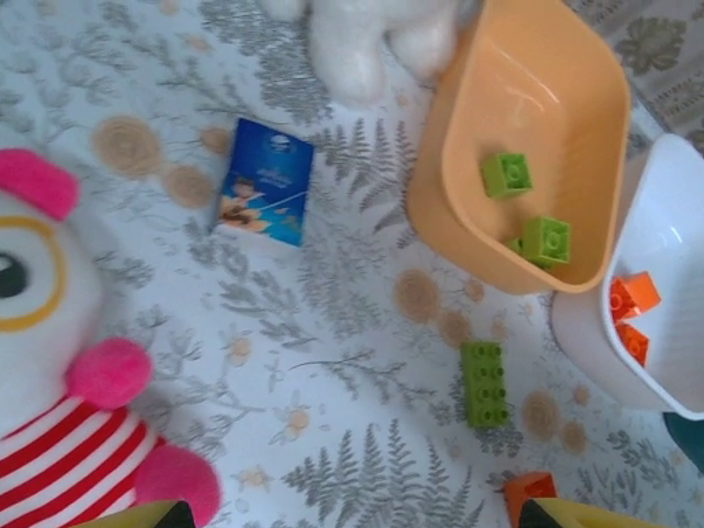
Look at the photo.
Question: If the column index for the long green brick at x=485, y=382 were accidentally copied from the pink plush, would it be too large or too small, with columns numbered left to right?
[A] too small
[B] too large
Answer: A

Question: Suppose the pink plush were placed in the long green brick at x=485, y=382's spot. Would it appear larger in the camera image than it does now?
[A] yes
[B] no
Answer: B

Question: In which direction, rightward or leftward from the camera, would a sideways sweep of the pink plush bring it into contact with the long green brick at x=485, y=382?
[A] leftward
[B] rightward
Answer: B

Question: If a sensor reports each object's distance from the lens in meters, which reading would be higher, the long green brick at x=485, y=382 or the pink plush?
[A] the long green brick
[B] the pink plush
Answer: A

